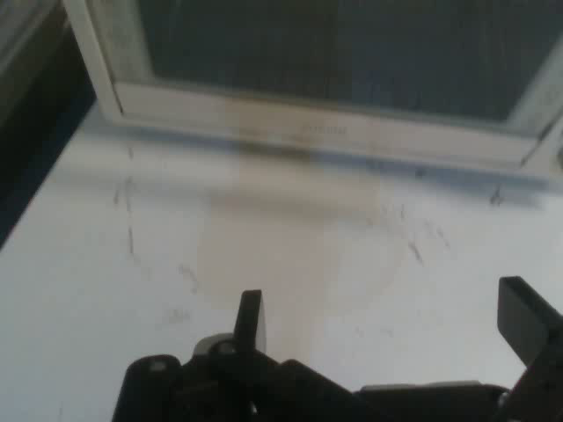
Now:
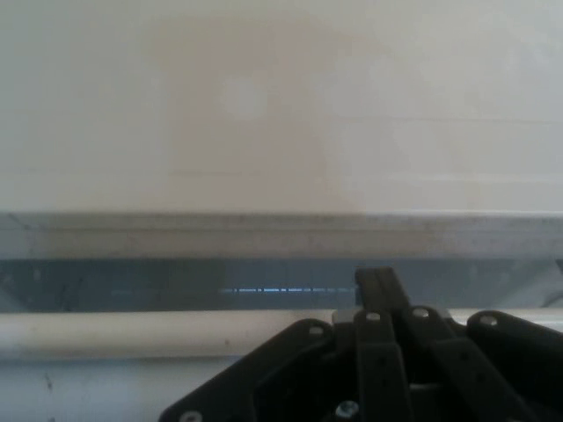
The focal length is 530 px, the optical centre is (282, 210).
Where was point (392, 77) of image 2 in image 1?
out of view
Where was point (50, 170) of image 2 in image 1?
out of view
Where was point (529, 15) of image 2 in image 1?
out of view
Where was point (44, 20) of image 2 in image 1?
out of view
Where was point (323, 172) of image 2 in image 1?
out of view
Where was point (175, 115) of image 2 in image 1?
out of view
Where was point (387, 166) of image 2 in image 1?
out of view
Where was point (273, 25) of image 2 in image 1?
out of view
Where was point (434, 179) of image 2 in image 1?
out of view
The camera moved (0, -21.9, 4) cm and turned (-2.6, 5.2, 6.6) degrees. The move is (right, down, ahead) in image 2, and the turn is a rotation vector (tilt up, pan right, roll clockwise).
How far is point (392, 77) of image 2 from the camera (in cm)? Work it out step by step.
Match in image 1: out of view, so can't triangulate
Depth by eye: about 28.8 cm
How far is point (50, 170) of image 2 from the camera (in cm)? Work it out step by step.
Match in image 1: out of view, so can't triangulate
Depth by eye: about 24.5 cm
